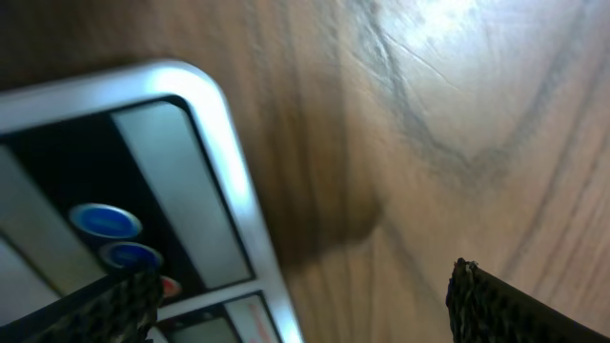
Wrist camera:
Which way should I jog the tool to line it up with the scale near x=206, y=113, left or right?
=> The answer is left.
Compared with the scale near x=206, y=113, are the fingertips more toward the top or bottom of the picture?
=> The fingertips are nearer the bottom of the picture than the scale near x=206, y=113.
